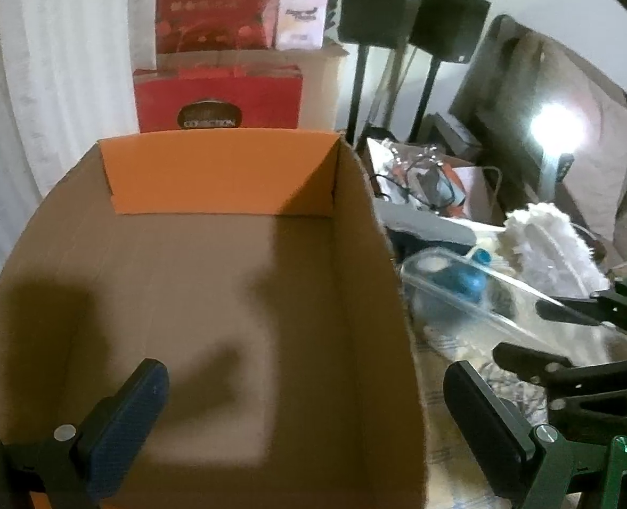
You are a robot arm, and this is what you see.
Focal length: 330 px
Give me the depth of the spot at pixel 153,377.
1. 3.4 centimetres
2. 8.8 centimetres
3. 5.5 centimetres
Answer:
2
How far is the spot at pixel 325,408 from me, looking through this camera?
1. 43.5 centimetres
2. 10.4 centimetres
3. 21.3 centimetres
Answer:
3
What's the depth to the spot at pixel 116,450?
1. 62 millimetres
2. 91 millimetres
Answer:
1
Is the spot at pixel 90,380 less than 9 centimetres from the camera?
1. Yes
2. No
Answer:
2
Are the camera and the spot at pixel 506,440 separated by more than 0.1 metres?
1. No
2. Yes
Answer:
1
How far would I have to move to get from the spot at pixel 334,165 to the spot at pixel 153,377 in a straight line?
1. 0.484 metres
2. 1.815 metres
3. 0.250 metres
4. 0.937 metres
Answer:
3
